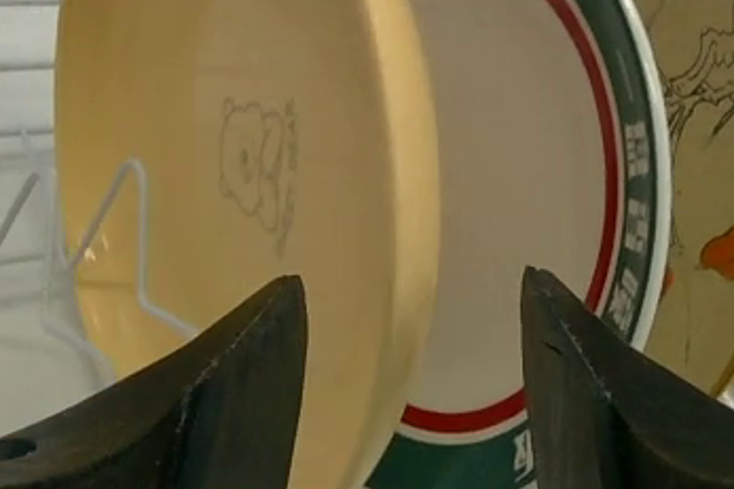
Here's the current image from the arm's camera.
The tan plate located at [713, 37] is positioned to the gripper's right.
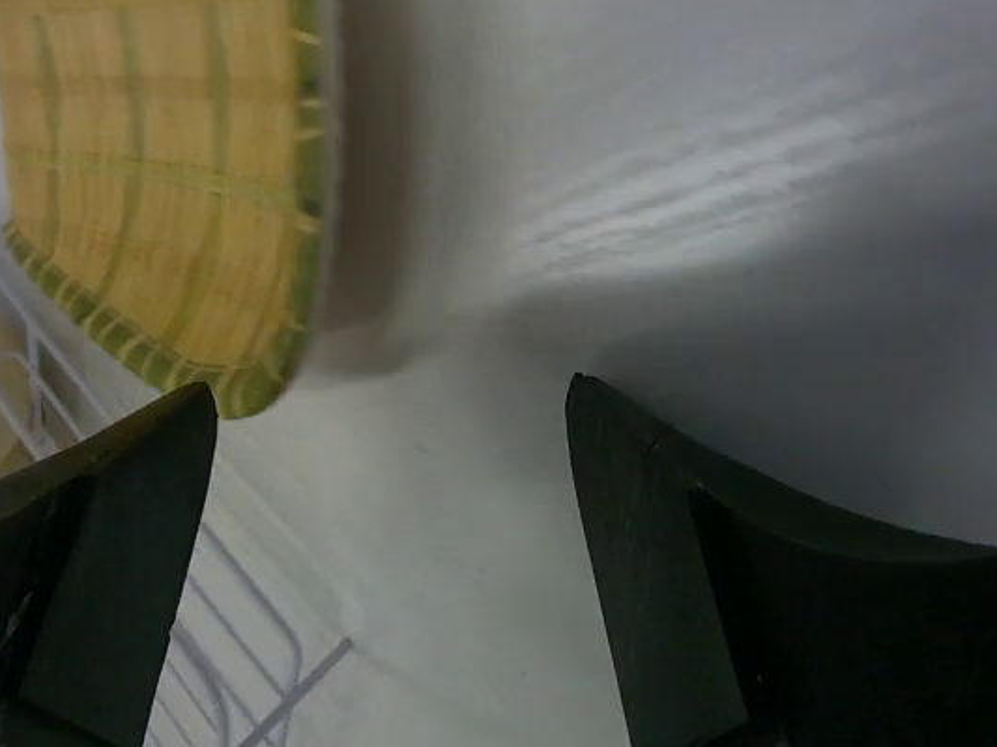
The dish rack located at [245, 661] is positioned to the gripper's left.
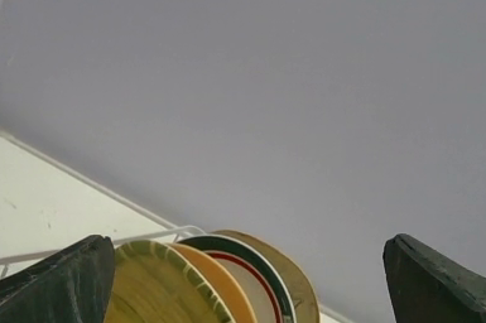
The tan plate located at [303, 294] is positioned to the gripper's right.
